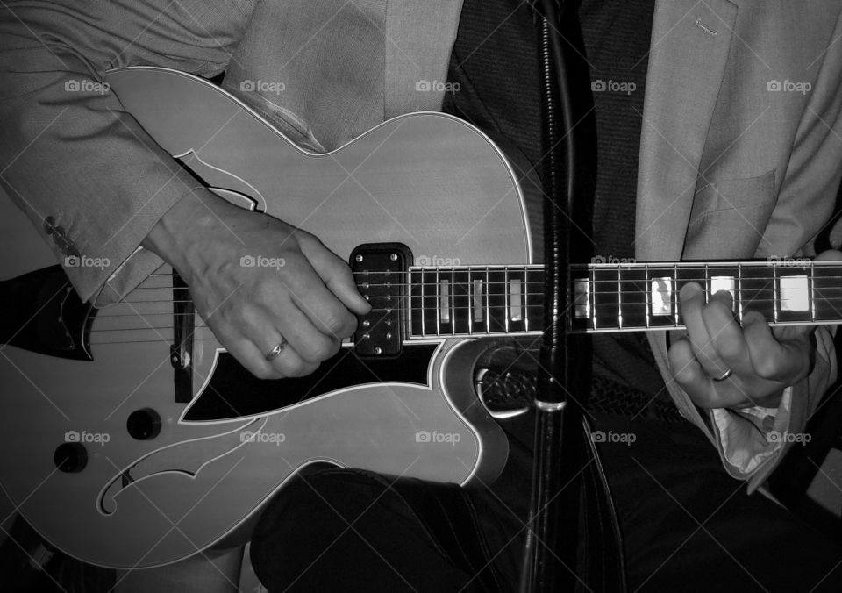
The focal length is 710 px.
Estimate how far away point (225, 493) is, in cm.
57.4
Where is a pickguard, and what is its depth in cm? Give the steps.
Location: (292, 391)
Edges: (185, 412), (431, 358)
Size in pixels = √((431 - 185)² + (412 - 358)²) = 252 px
True size ≈ 20.1 cm
Depth = focal length · true size / size in pixels = 710 · 20.1 / 252 = 56.6 cm
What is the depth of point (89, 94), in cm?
56.3
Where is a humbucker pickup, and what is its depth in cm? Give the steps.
Location: (381, 296)
Edges: (379, 357), (382, 243)
Size in pixels = √((382 - 379)² + (357 - 243)²) = 114 px
True size ≈ 9.0 cm
Depth = focal length · true size / size in pixels = 710 · 9.0 / 114 = 56.1 cm
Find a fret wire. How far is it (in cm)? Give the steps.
Location: (506, 296)
Edges: (506, 266), (506, 332)
Size in pixels = 332 - 266 = 66 px
True size ≈ 5.2 cm
Depth = focal length · true size / size in pixels = 710 · 5.2 / 66 = 55.9 cm
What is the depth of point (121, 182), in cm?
54.5
